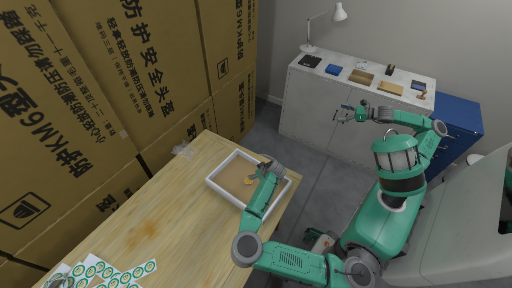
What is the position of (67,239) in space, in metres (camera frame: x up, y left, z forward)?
(-0.487, 0.962, 1.110)

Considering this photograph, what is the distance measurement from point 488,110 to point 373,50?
1.089m

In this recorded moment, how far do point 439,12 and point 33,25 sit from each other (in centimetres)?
239.0

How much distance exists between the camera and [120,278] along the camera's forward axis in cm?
98.2

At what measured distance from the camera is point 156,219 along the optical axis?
1.172 metres

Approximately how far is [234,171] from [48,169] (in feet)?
2.815

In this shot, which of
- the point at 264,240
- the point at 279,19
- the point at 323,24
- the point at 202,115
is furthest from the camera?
the point at 279,19

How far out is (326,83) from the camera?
6.318 ft

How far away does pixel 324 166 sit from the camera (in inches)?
93.19

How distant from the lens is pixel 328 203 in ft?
6.817

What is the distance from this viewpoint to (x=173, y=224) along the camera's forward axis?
115.6 cm

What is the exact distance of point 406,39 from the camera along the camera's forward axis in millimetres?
1855

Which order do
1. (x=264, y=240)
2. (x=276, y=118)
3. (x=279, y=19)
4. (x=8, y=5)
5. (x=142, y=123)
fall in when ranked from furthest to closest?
(x=276, y=118)
(x=279, y=19)
(x=142, y=123)
(x=264, y=240)
(x=8, y=5)

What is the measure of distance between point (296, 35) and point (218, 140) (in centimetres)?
153.0

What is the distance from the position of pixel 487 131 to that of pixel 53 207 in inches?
126.29

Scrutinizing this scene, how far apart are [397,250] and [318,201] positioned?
1.423 meters

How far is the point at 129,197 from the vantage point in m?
1.366

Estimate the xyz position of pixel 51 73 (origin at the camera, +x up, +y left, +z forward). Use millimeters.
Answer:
(257, 745, 793)

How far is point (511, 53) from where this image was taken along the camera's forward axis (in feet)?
5.212

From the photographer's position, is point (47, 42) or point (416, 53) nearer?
point (47, 42)

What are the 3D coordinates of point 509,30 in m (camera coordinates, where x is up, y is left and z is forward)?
(0.795, -1.775, 1.523)

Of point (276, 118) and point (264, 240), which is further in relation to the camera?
point (276, 118)

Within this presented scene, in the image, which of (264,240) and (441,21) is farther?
(441,21)
